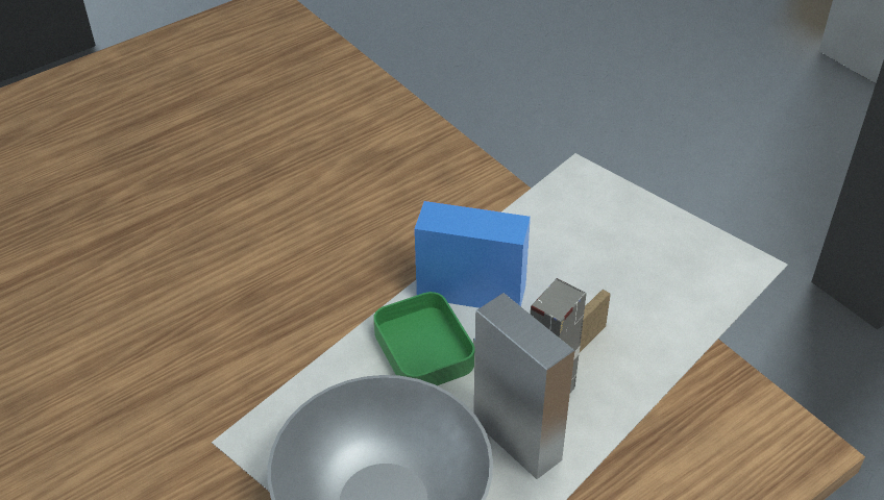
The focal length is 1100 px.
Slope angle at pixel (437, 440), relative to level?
Around 45 degrees
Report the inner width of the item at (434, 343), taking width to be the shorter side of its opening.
Around 7 centimeters
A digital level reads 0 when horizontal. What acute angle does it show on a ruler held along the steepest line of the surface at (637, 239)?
Around 0 degrees
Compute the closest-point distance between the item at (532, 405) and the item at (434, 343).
Around 4 centimeters
